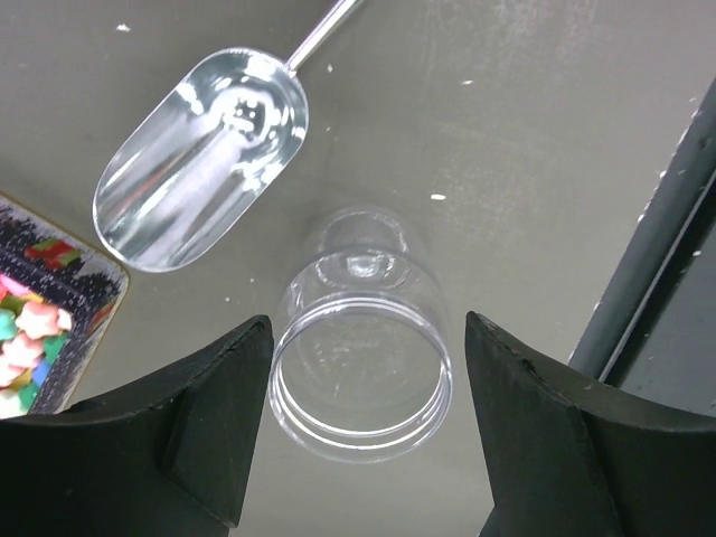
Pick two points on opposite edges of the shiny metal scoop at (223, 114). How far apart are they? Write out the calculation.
Real size ~ 5.7 cm
Opposite edges: (183, 78), (283, 167)
Size in pixels = sqrt((283 - 183)**2 + (167 - 78)**2) = 134 px
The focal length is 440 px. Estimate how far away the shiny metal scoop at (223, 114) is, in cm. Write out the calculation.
Distance from the camera = focal length * real size / size in pixels = 440 * 5.7 / 134 = 18.7 cm
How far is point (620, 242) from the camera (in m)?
0.259
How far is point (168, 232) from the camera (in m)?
0.198
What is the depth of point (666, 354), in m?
0.282
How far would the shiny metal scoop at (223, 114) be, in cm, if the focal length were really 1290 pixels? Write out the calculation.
Distance from the camera = focal length * real size / size in pixels = 1290 * 5.7 / 134 = 54.9 cm
